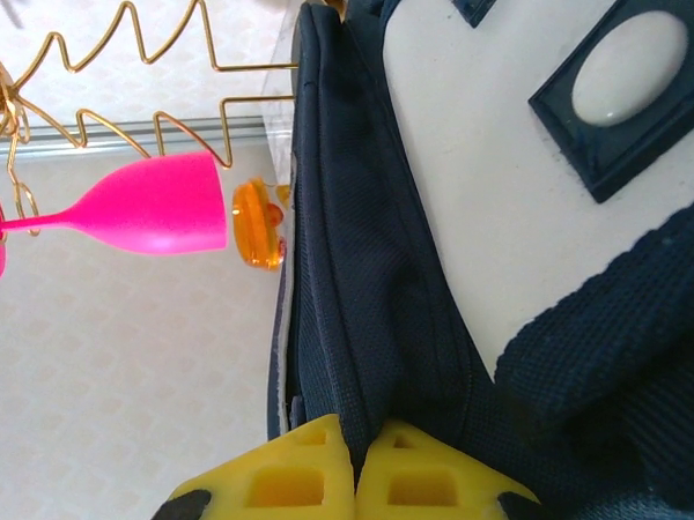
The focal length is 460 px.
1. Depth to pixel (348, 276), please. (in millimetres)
94 mm
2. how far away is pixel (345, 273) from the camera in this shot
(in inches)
3.7 in
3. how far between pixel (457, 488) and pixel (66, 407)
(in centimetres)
72.1 cm
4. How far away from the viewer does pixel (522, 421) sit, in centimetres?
7.0 cm
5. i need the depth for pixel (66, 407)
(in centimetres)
63.3 cm
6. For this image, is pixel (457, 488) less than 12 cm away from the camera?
yes
